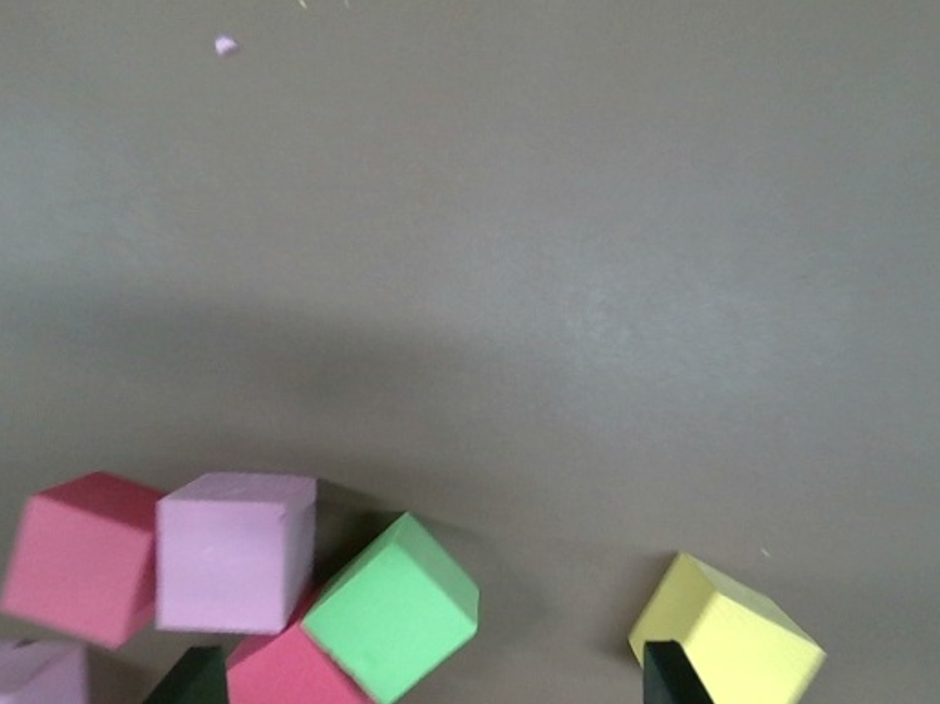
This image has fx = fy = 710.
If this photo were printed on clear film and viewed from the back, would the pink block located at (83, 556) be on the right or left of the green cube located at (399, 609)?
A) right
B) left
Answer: A)
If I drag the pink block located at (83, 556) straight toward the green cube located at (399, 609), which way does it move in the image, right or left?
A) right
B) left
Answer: A)
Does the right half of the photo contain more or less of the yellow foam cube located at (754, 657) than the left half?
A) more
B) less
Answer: A)
